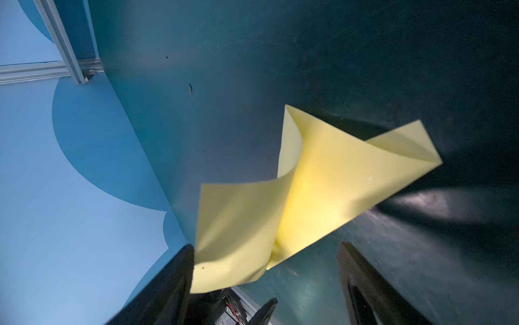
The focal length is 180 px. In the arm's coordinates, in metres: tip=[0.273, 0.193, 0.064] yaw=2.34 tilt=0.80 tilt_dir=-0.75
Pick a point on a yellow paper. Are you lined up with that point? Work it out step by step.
Yellow paper: at (384, 166)
Where the gripper would land, going straight down: (307, 206)
Gap right in the picture ≈ 0.033 m
Gap up in the picture ≈ 0.045 m
Picture right, in the arm's axes = (cos(yaw), sin(yaw)) = (cos(2.34), sin(2.34)) = (-0.696, 0.718)
Picture up, in the arm's axes = (-sin(yaw), cos(yaw)) = (-0.718, -0.696)
Move = gap right × picture right + gap up × picture up = 0.033 × (-0.696, 0.718) + 0.045 × (-0.718, -0.696) = (-0.055, -0.008) m
Goal = tip + move = (0.273, 0.193) + (-0.055, -0.008) = (0.218, 0.185) m
Distance to move = √((-0.055)² + (-0.008)²) = 0.056 m
Lined up (within 0.02 m)? 0.056 ≥ 0.02, so no
